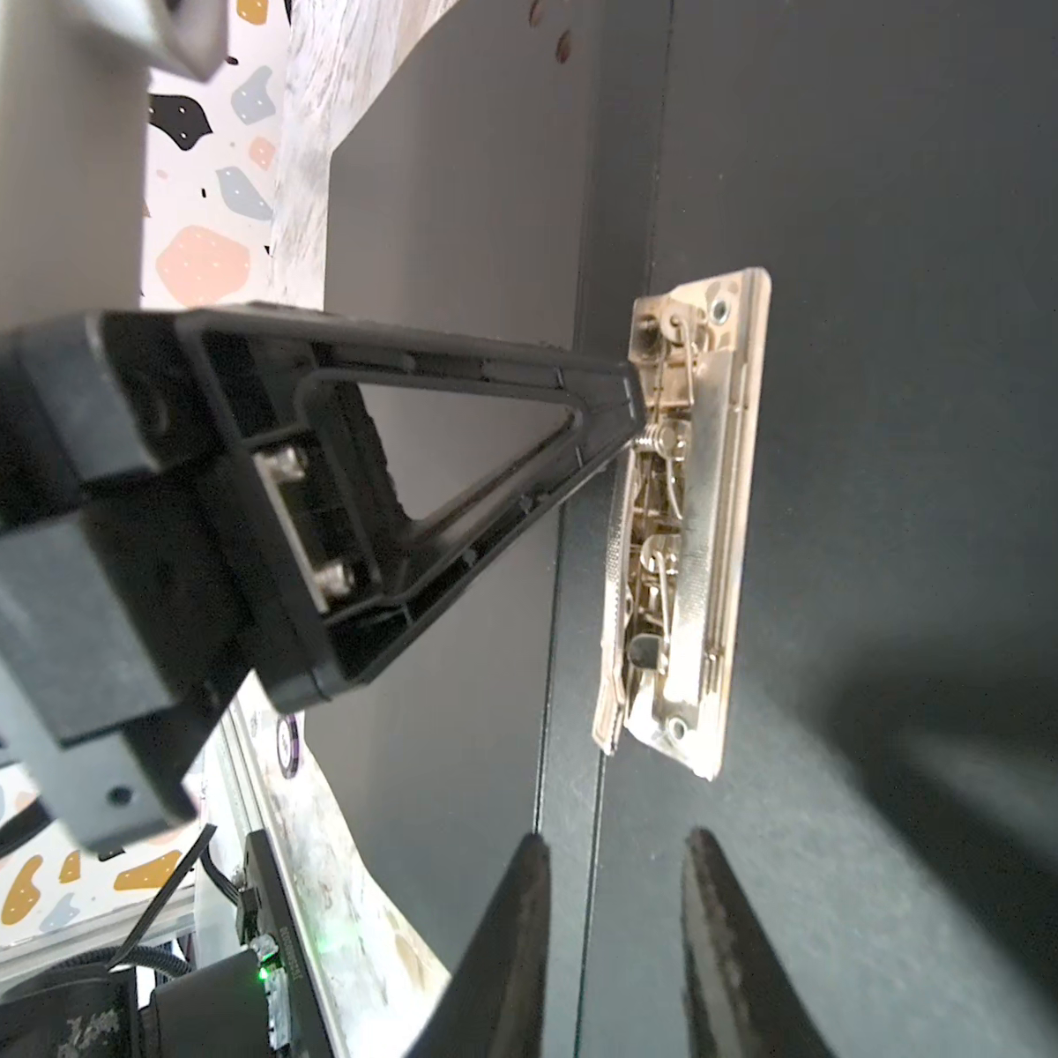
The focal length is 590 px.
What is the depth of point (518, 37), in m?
0.18
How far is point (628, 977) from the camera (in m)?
0.15
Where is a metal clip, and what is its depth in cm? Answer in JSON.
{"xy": [696, 339], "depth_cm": 12.8}
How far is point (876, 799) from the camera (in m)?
0.10
